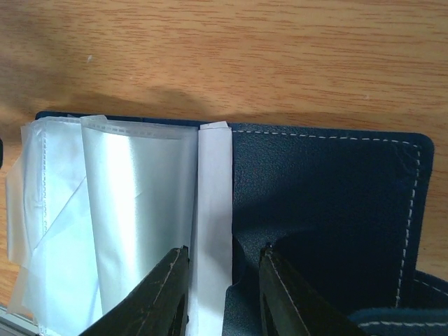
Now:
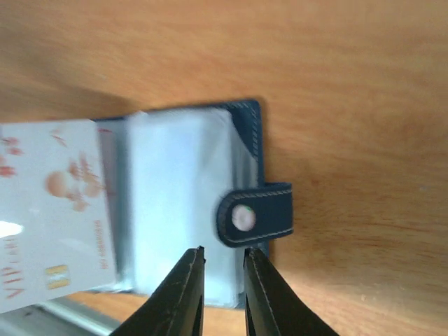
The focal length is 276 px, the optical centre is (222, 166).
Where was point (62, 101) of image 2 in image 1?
[42, 93]
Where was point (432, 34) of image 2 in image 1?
out of view
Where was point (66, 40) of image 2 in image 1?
[40, 10]
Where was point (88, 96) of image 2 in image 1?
[75, 86]
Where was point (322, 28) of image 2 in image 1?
out of view
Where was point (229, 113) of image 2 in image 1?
moved
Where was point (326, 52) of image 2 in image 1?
[415, 17]
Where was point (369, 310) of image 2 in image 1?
out of view
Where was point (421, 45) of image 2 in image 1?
out of view
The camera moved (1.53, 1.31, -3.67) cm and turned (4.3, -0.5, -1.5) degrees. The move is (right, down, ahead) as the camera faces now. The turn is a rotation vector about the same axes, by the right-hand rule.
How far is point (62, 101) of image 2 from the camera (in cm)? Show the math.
Same point in image 1: (42, 93)
Lens distortion: small
Corrected for the turn = (42, 93) rotated by (-4.3, 0.5, 1.5) degrees = (50, 111)
Parallax in x = 50 - 62 = -12 px
Pixels from centre = 50 - 222 = -172 px
Depth = (focal length × move right - pixels from centre × move ahead) / parallax = (276 × 1.53 - (-172) × (-3.67)) / (-12) = (422.28 - 631.24) / (-12) = -208.96 / (-12) = 17.4 cm
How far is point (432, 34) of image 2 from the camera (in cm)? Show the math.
Same point in image 1: out of view, so can't triangulate
Depth ≈ 11.4 cm
